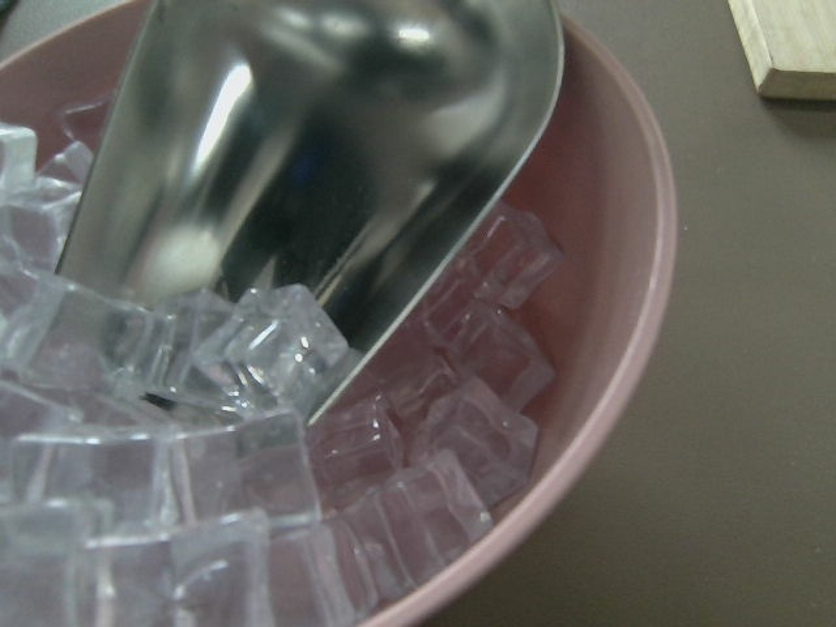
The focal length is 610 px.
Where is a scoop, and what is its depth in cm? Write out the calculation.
Location: (323, 144)
Edge pixels: (115, 101), (505, 187)
Size in the image = √((505 - 115)² + (187 - 101)²) = 399 px
Actual size ≈ 9.1 cm
Depth = focal length × actual size / size in the image = 610 × 9.1 / 399 = 13.9 cm
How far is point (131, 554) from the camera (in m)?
0.102
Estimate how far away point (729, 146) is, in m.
0.279
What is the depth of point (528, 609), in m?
0.189
